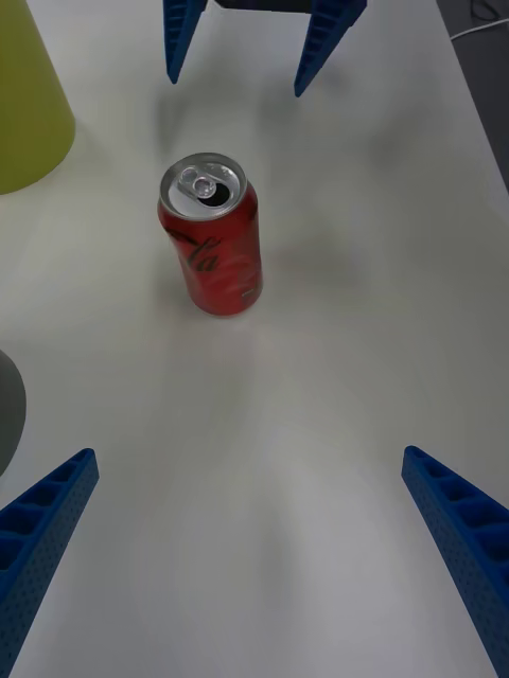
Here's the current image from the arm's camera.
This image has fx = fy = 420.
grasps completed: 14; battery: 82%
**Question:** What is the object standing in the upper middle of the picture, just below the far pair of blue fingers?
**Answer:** It is an opened red soda can with a silver top.

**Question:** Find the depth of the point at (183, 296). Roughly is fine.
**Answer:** The point at (183, 296) sits 35 cm from the camera.

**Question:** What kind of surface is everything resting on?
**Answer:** Everything is resting on a smooth, plain white tabletop.

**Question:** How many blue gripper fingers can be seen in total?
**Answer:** Four blue fingers.

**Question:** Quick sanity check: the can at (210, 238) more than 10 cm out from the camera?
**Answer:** Yes.

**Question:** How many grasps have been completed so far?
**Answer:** 14 grasps

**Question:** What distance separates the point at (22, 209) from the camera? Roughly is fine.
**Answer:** The z-distance from the camera to the point at (22, 209) is 41 cm.

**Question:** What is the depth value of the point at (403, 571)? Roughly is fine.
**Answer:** The estimated depth of the point at (403, 571) from the camera is 26 cm.

